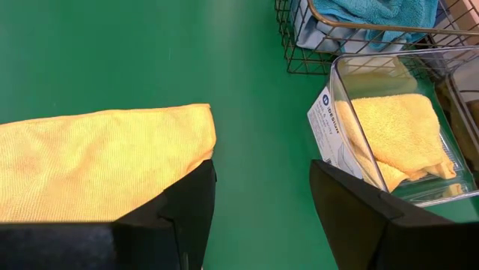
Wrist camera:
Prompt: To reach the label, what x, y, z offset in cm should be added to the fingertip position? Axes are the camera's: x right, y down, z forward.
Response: (9.8, 0.5, 15.8)

